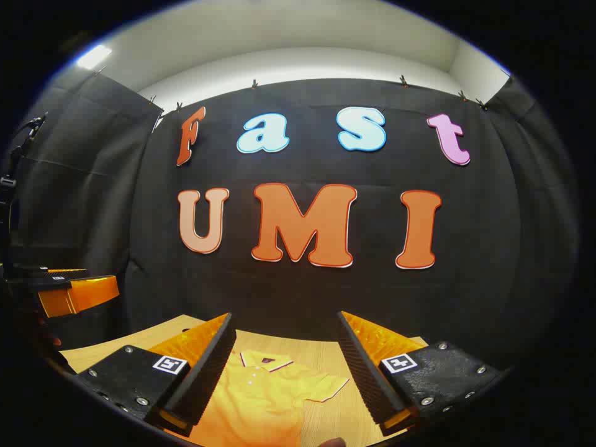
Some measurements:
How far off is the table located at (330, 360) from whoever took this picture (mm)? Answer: 504
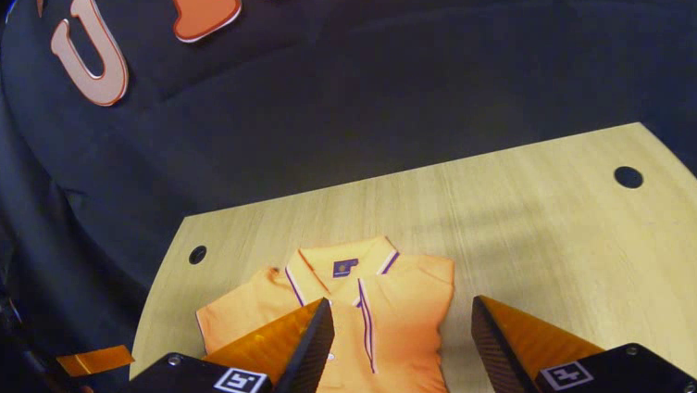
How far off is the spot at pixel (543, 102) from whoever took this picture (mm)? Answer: 366
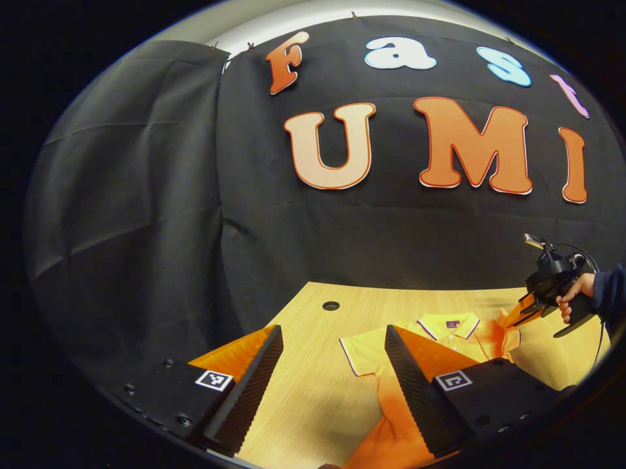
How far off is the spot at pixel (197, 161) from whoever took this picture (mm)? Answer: 662
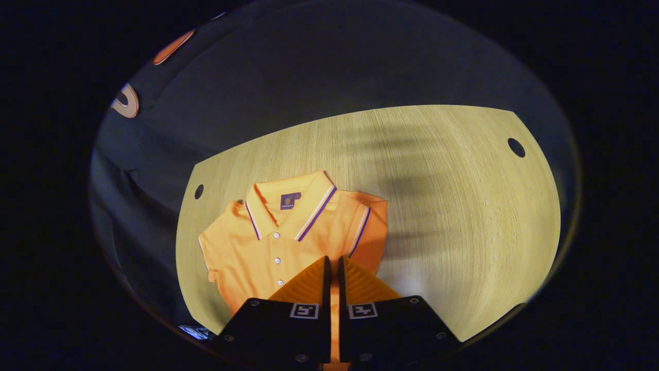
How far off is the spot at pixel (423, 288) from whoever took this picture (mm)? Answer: 151
